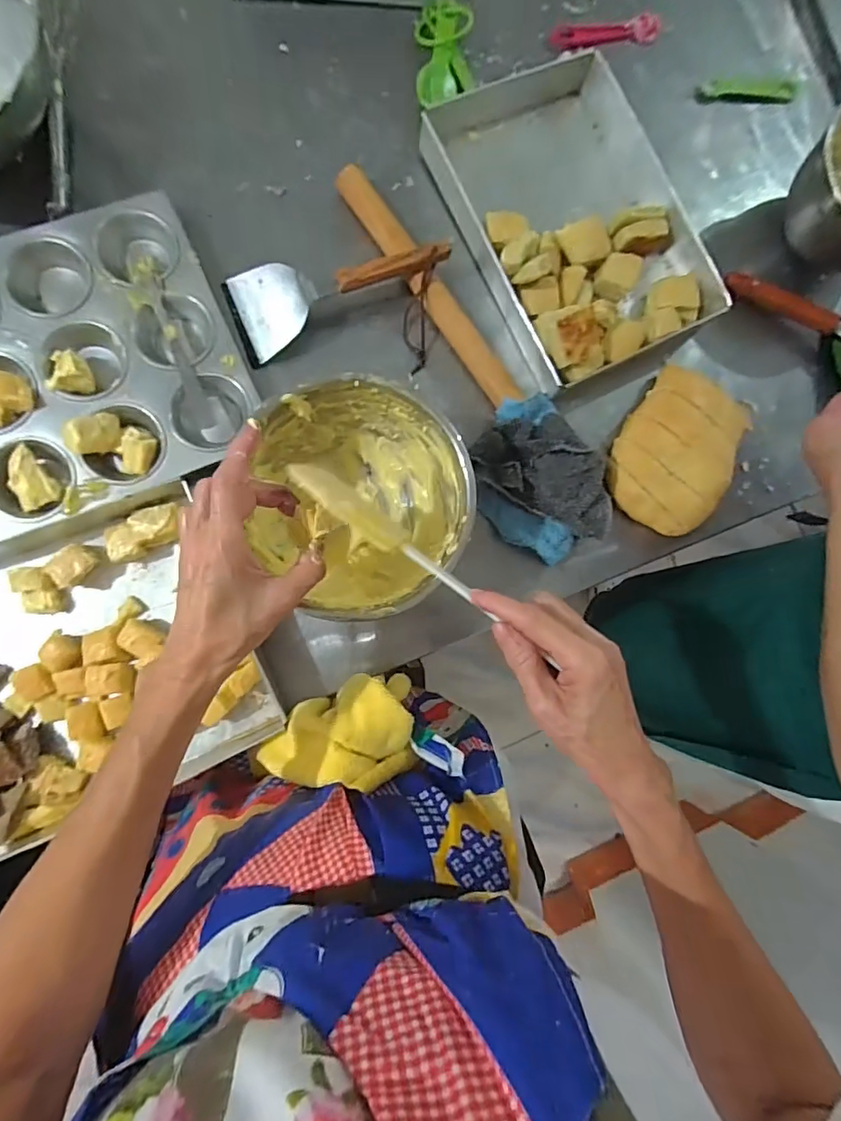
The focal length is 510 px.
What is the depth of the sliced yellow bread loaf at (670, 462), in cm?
53.7
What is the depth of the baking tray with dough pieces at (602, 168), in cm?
53.9
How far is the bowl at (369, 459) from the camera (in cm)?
45.2
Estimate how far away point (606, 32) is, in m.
0.572
